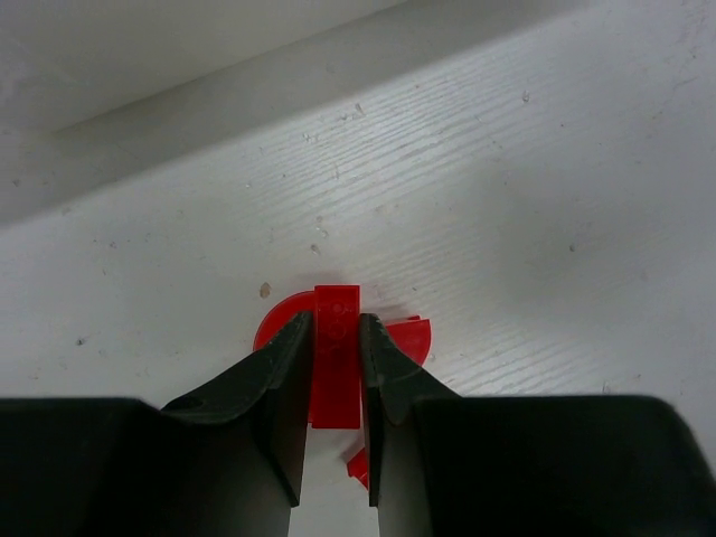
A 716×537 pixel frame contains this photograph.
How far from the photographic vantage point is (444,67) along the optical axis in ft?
0.57

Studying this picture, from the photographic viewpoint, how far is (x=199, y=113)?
0.538 feet

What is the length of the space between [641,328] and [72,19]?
0.22 m

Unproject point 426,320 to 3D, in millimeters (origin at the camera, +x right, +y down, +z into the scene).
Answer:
(25, 17, 165)

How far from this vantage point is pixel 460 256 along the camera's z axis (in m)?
0.17

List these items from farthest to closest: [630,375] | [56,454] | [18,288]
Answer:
[630,375] → [18,288] → [56,454]

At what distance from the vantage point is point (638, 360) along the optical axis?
18.0 centimetres

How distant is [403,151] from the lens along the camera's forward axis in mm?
171

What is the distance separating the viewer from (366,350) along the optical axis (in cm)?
10.8

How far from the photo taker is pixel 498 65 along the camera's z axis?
17.5 cm

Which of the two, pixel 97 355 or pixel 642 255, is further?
pixel 642 255

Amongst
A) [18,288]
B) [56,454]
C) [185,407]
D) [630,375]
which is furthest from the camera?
[630,375]

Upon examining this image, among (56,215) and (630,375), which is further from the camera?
(630,375)

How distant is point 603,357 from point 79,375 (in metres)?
0.20

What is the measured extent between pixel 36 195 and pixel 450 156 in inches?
6.14

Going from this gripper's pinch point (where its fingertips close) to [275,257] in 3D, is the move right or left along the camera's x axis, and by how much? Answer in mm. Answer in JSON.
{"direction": "left", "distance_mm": 26}

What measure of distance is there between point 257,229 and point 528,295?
0.11 m

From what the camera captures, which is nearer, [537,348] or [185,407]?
[185,407]

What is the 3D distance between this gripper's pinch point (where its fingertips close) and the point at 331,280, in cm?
2.4

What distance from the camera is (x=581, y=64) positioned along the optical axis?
0.586ft

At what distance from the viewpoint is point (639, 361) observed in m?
0.18

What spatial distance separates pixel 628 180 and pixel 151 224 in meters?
0.19

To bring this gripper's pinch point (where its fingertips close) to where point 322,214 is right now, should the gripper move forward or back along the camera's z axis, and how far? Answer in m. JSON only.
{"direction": "forward", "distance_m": 0.019}

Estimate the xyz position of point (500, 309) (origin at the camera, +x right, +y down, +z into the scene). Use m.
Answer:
(0.056, 0.014, 0.174)

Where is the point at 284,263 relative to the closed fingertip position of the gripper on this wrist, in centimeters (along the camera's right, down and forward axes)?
(-2.3, -2.1, 1.7)

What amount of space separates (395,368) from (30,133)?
0.16 metres

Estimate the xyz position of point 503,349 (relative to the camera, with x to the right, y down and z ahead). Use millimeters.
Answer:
(57, 30, 174)
